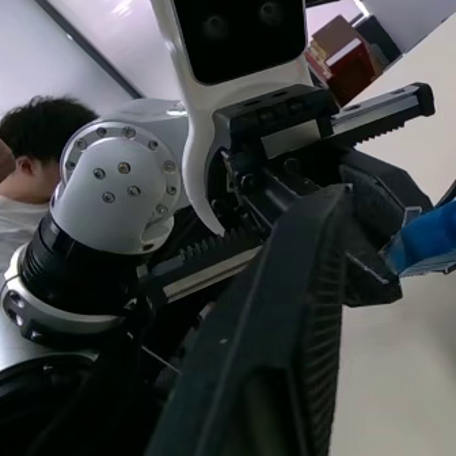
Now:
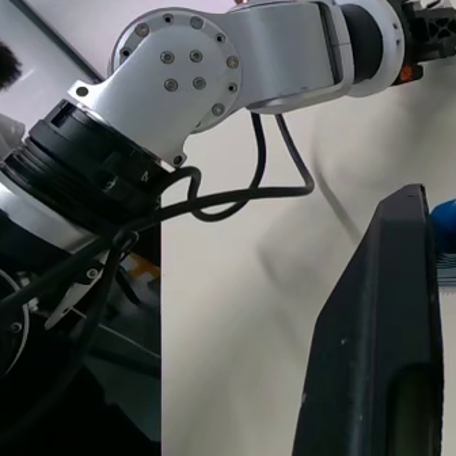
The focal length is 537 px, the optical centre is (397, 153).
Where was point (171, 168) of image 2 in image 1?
moved
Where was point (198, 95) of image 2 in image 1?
moved
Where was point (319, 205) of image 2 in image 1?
hidden
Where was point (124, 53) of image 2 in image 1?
moved
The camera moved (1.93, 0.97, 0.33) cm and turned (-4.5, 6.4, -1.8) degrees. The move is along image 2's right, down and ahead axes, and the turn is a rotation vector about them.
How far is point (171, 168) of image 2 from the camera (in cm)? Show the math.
Match in image 1: it moved, so can't triangulate
Depth by eye: about 26.2 cm
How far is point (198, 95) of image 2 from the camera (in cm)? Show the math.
Match in image 1: it moved, so can't triangulate
Depth by eye: about 25.1 cm
